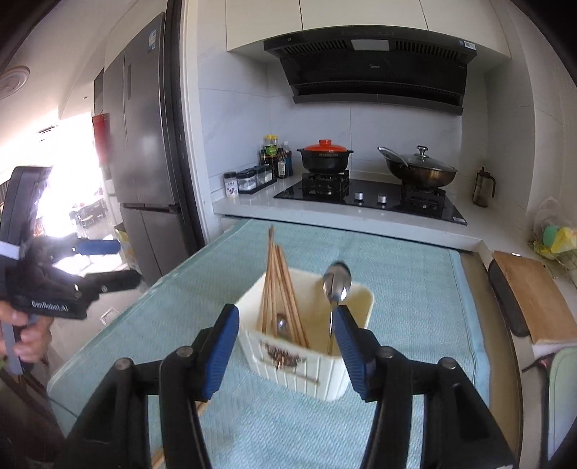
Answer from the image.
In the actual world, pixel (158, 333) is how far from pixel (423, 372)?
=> 45.8 cm.
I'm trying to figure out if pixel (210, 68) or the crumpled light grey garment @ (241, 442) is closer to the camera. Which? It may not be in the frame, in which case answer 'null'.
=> null
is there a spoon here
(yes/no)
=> Yes.
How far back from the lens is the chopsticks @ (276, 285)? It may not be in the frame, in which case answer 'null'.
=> 32.2 cm.
